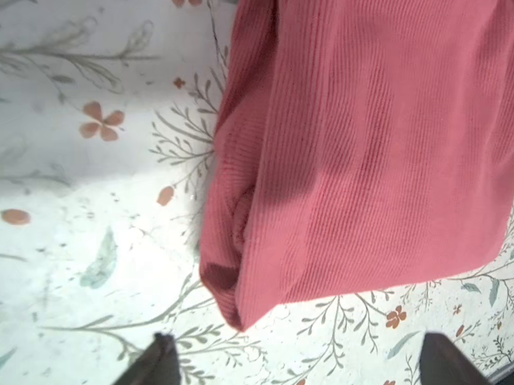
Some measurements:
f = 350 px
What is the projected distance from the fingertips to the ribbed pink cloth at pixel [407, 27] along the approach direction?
Roughly 7.4 cm.

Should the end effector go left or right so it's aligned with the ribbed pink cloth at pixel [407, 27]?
Right, no doubt.

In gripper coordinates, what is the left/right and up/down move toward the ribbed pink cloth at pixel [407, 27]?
It's 3.9 cm right and 7.0 cm up in the gripper's frame.

